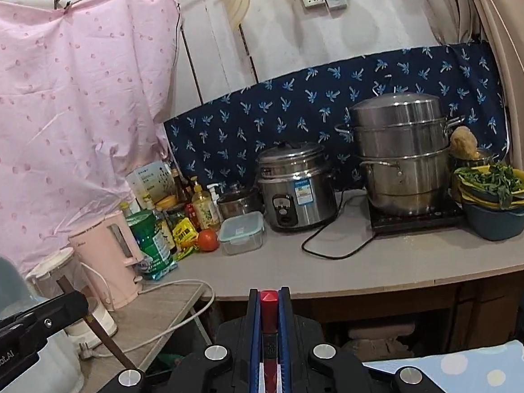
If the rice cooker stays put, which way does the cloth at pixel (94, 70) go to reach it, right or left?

right

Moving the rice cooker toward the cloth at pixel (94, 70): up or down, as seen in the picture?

up

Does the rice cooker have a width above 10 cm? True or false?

true

